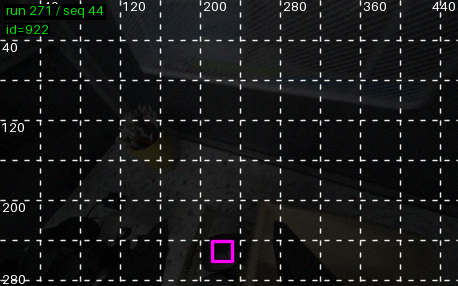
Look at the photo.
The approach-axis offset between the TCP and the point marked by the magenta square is 4.9 inches.
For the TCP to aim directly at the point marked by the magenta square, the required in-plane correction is 0.0 inches to the left and 9.0 inches down.
